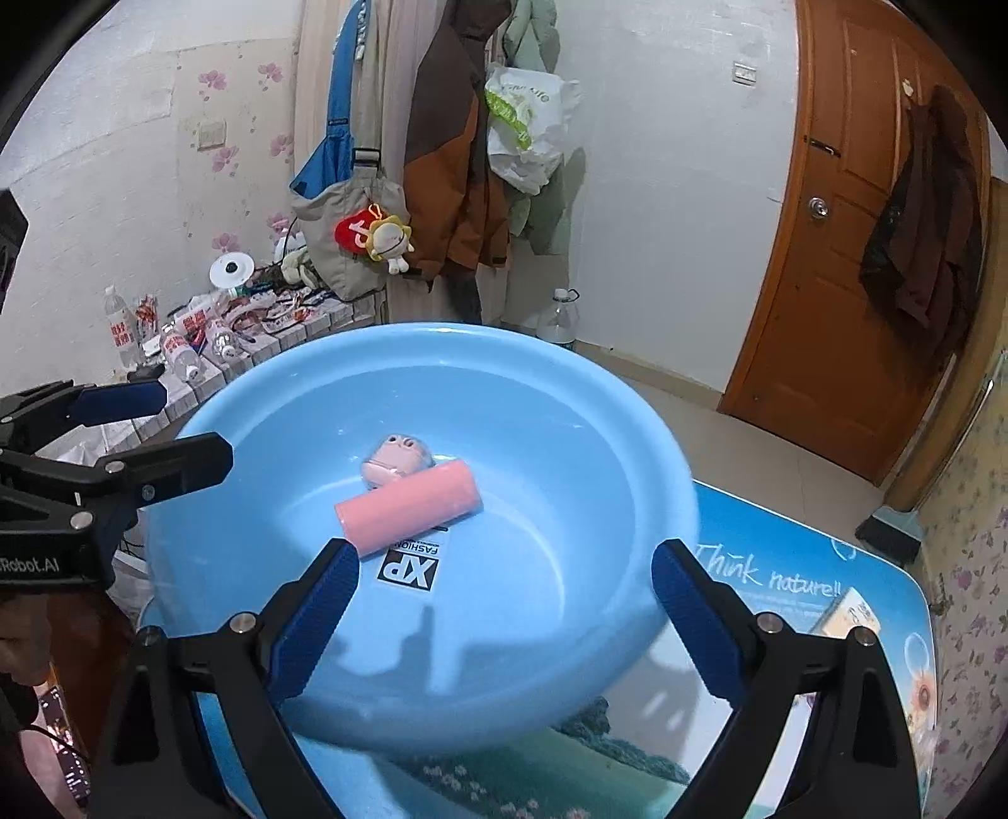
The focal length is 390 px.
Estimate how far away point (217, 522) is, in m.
0.151
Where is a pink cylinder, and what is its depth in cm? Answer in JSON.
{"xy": [442, 493], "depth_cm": 23.0}
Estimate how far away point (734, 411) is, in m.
1.338
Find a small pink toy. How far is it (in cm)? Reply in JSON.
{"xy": [400, 456], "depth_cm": 24.9}
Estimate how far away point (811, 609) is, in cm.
19.2
